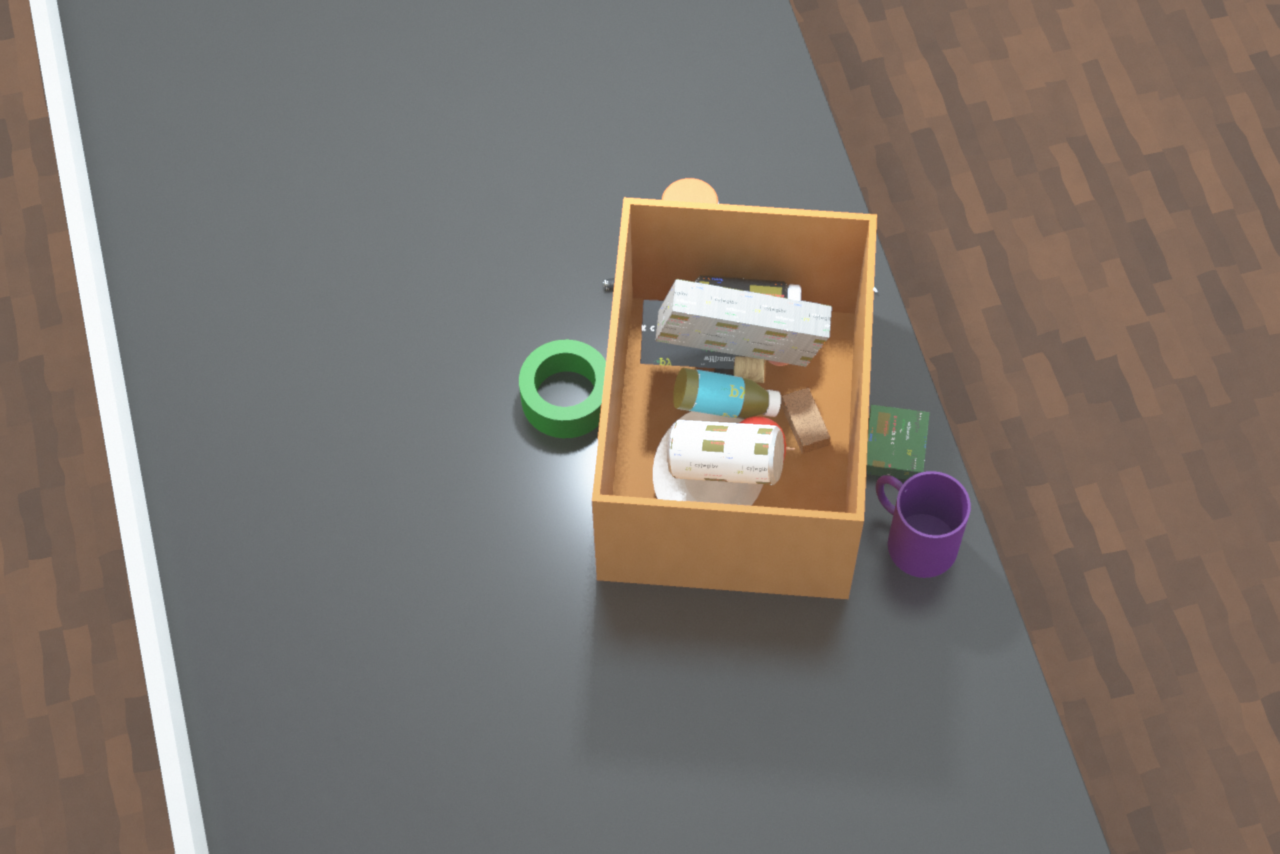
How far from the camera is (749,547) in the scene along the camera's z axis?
8.018 ft

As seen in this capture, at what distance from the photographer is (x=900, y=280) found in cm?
353.8

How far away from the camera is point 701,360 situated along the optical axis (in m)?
2.551

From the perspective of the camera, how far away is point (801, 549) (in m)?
2.437

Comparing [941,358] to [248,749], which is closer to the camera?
[248,749]

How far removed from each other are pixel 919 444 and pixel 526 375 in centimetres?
48.7

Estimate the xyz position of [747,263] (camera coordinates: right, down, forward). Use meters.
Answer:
(0.132, -0.201, 2.645)

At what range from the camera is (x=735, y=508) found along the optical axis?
2364mm

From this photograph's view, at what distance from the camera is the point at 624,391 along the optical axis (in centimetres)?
268.0

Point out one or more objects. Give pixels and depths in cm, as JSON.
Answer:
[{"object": "cylinder", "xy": [750, 368], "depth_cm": 251.5}, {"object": "mug", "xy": [925, 522], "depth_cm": 259.2}]

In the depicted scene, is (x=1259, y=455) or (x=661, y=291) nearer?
(x=661, y=291)

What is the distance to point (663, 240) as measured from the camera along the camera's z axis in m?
2.614

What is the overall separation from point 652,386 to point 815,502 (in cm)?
25.5

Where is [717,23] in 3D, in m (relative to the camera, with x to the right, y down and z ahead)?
(0.106, -0.553, 2.946)

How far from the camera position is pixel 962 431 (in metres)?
3.409

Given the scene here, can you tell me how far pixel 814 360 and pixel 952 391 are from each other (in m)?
0.796

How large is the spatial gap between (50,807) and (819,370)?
4.363 feet

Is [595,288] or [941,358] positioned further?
[941,358]
